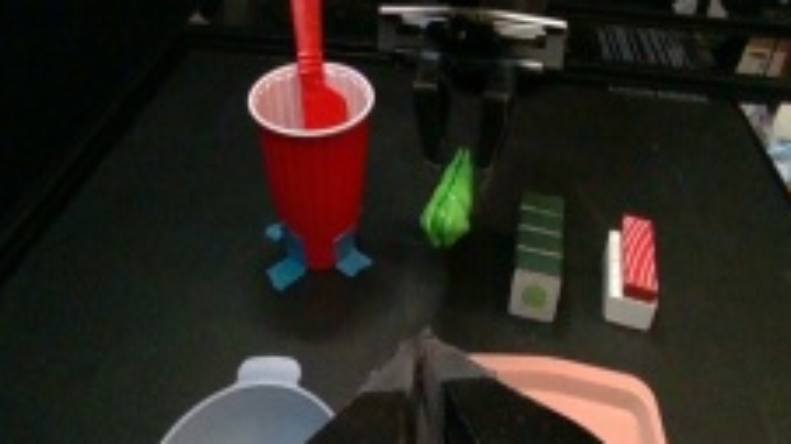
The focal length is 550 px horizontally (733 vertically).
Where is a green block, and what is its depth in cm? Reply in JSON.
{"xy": [533, 256], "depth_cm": 47.7}
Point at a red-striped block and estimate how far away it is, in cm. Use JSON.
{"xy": [638, 263], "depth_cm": 49.4}
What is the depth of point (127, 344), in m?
0.468
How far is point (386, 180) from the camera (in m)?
0.616
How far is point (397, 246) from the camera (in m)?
0.550
